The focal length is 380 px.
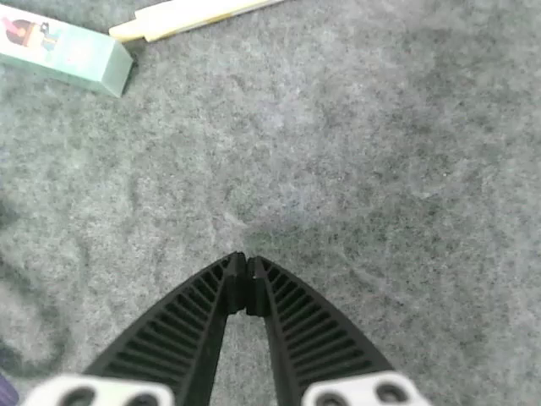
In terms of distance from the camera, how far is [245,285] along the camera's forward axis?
12.6 centimetres

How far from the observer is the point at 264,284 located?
4.63 inches

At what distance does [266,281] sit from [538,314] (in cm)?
12.1

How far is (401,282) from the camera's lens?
0.535ft

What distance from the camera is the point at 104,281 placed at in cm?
16.9

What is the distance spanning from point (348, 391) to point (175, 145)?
0.13m

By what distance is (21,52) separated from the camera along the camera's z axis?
0.16 m

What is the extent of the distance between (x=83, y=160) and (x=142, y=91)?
41 millimetres

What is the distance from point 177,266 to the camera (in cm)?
16.9

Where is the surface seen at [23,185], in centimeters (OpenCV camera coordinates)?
(-10.8, -0.6, 17.3)

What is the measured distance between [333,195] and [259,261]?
57 mm

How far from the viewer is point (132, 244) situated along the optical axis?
0.559ft

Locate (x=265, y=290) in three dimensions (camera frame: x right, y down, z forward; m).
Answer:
(0.000, 0.028, 0.116)

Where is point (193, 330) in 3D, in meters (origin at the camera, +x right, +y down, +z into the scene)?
(-0.018, 0.033, 0.097)

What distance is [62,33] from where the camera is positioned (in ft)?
0.52

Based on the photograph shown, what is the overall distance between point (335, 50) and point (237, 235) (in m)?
0.09

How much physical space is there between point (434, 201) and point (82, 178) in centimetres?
15.5

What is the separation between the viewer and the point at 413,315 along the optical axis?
0.16m
